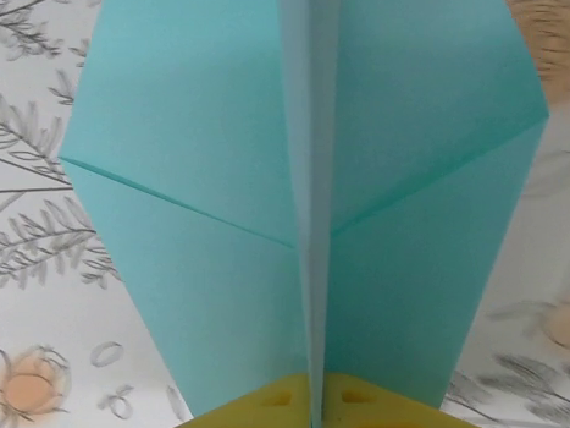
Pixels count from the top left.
What distance lies between the paper plane at (209,165) and the tips of the gripper?
=> 4.9 cm
